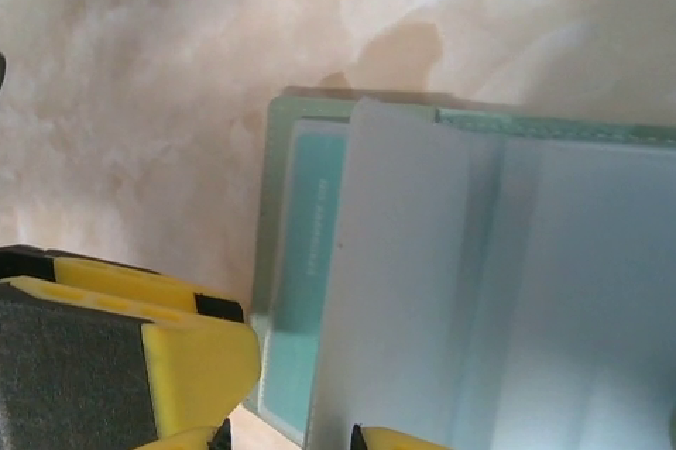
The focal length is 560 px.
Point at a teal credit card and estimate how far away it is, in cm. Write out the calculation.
Pixel: (319, 140)
Opposite edges: (280, 428), (321, 122)
Size in pixels = √((321 - 280)² + (428 - 122)²) = 309 px
Real size ≈ 9.3 cm
Depth = focal length · real size / size in pixels = 560 · 9.3 / 309 = 16.9 cm
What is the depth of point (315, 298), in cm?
15.7
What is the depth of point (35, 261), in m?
0.172
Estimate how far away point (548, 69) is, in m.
0.119
